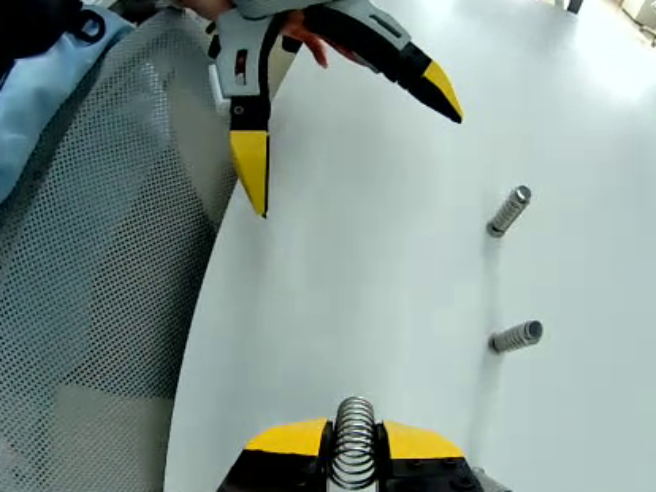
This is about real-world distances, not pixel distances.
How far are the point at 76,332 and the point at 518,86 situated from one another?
50.6cm

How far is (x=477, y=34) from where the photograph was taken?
1.239ft

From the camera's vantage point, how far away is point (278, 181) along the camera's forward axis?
0.287 metres

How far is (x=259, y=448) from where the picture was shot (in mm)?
79

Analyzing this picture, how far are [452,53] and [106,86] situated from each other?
0.383 metres

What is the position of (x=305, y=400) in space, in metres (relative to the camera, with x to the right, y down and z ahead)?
(-0.017, 0.107, 0.215)

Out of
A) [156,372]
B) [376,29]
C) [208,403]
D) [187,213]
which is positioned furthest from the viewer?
[187,213]

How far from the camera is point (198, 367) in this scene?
22.9cm

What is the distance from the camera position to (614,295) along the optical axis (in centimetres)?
22.0

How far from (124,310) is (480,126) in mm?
368

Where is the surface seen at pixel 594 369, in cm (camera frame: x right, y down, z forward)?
(21.9, 9.9, 19.8)

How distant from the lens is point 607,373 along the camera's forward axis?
0.195 meters

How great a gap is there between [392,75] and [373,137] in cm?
8.9

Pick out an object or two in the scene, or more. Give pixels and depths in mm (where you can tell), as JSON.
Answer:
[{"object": "loose spring", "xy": [352, 440], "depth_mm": 93}, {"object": "grey mesh chair", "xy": [97, 303]}]

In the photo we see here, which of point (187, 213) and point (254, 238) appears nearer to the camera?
point (254, 238)

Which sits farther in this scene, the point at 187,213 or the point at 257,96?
the point at 187,213

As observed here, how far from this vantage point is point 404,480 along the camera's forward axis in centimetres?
6.7

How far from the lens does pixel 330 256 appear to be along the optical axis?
0.256 m
